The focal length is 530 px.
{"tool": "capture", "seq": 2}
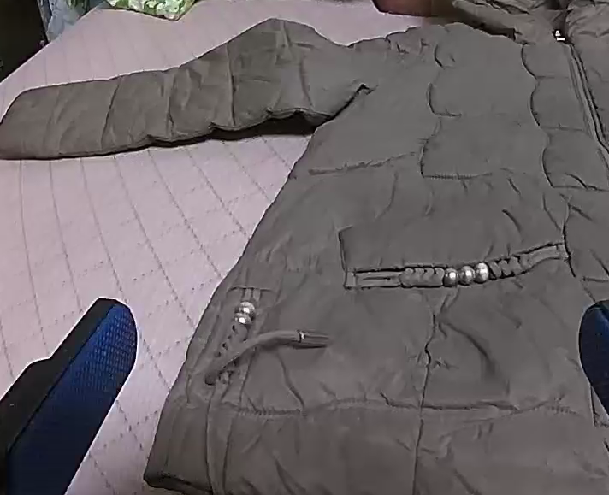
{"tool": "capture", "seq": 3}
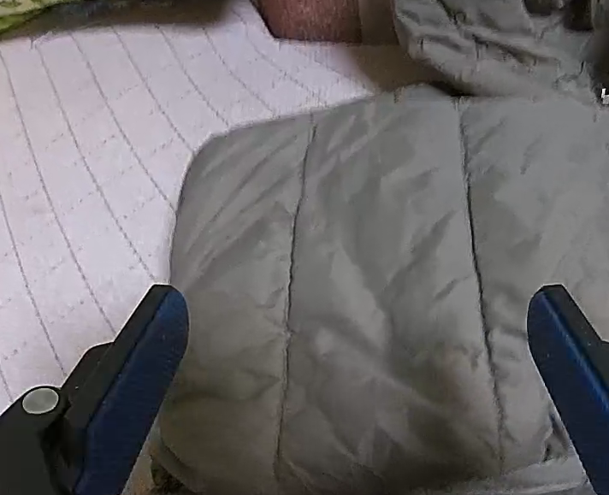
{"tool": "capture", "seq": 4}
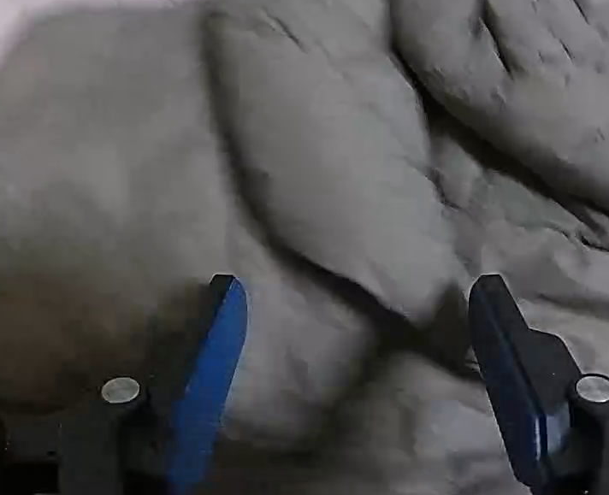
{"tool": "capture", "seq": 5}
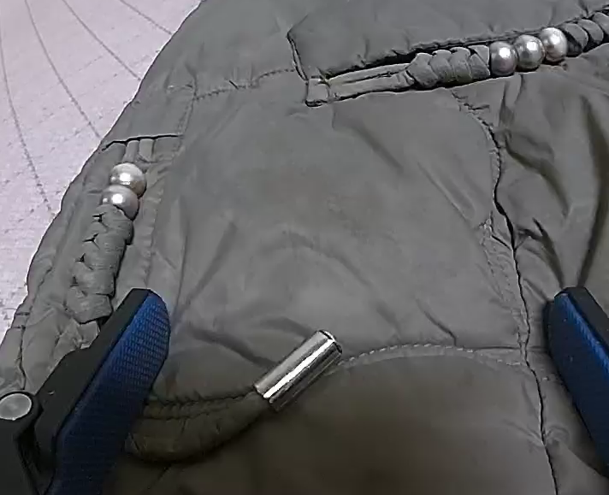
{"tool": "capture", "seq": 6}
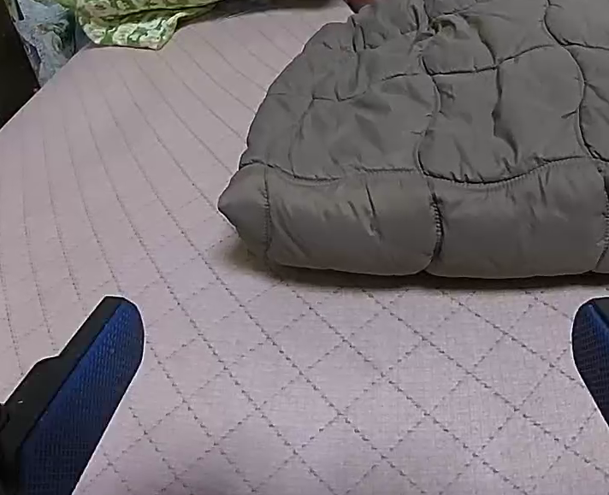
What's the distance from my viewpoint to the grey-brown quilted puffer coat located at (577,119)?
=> approximately 26.3 centimeters
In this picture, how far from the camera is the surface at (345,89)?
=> approximately 37.2 centimeters
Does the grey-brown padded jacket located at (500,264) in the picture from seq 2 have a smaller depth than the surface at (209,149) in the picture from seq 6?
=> yes
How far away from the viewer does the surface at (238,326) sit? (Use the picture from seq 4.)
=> approximately 11.6 centimeters
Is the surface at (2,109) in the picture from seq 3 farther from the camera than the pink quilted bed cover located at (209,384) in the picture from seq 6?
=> yes
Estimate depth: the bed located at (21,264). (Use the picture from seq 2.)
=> approximately 38.7 centimeters
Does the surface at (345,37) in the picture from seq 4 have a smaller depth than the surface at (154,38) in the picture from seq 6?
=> yes
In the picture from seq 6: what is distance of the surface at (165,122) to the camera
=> approximately 58.4 centimeters
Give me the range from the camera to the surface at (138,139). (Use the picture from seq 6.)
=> approximately 56.8 centimeters
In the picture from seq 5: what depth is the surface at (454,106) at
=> approximately 13.9 centimeters
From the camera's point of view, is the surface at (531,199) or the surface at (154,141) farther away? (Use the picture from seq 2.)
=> the surface at (154,141)
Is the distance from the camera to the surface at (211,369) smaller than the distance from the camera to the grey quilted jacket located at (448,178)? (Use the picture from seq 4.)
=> yes
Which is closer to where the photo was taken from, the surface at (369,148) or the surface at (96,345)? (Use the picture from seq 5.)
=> the surface at (96,345)
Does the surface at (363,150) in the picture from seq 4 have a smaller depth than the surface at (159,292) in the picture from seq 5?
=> no
